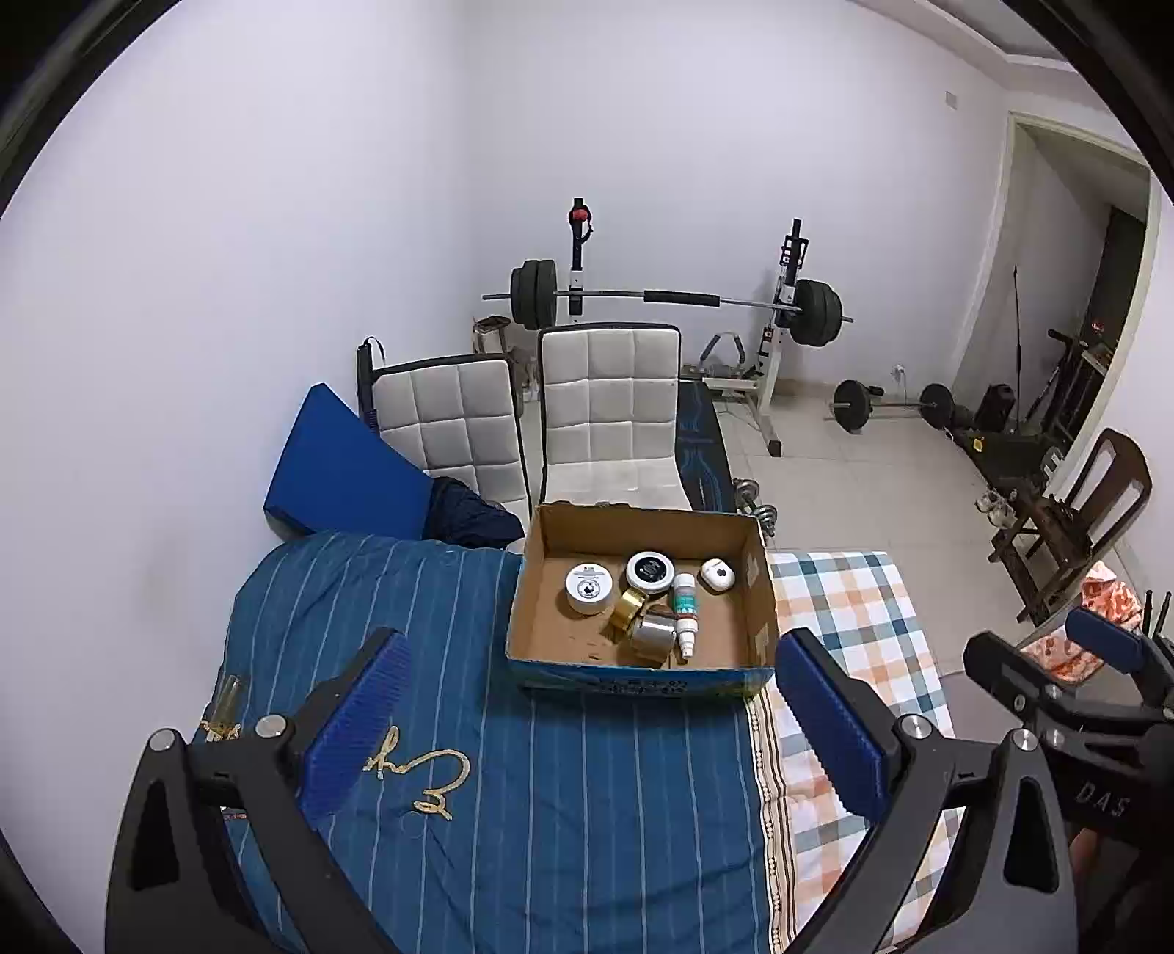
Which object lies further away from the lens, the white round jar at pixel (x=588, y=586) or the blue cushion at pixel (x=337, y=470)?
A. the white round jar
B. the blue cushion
B. the blue cushion
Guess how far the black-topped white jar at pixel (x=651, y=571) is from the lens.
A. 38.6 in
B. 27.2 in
B. 27.2 in
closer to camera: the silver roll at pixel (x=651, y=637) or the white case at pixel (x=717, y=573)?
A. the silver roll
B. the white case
A. the silver roll
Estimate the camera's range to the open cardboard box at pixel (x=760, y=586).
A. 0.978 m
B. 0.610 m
B. 0.610 m
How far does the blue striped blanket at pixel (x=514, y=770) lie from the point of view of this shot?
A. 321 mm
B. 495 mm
B. 495 mm
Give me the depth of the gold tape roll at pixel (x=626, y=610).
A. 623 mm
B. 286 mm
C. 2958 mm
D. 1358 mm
A. 623 mm
